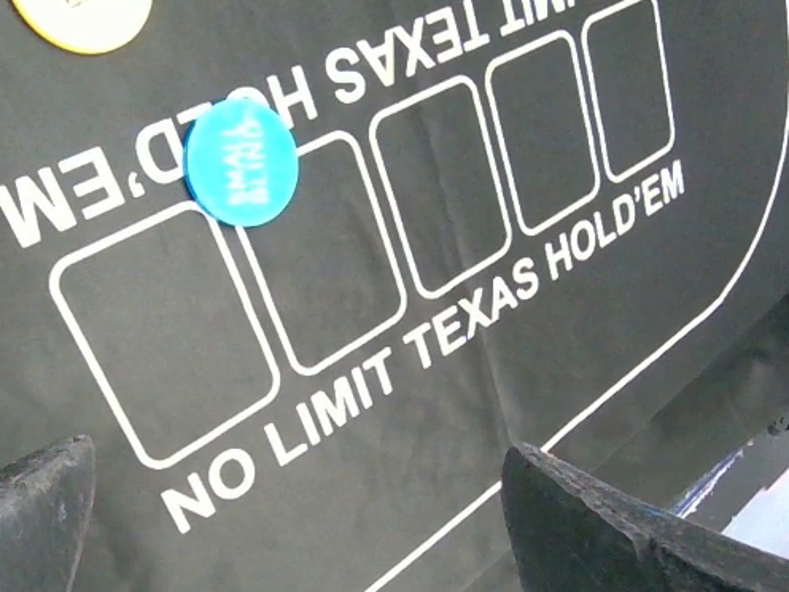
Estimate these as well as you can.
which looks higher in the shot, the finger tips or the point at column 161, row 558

the finger tips

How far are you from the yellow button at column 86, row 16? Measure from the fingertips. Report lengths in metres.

0.183 metres

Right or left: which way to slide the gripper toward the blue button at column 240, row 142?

left

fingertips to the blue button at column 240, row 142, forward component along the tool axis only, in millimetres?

165 millimetres

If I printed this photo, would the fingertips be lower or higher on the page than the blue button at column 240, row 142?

lower

